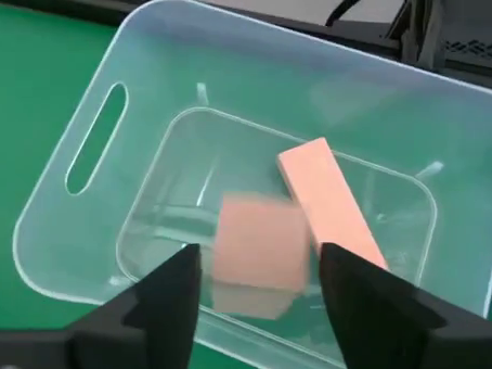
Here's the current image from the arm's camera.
Is the salmon bar near (x=332, y=212) at a distance of less than 2 inches from the tips of the gripper fingers? nope
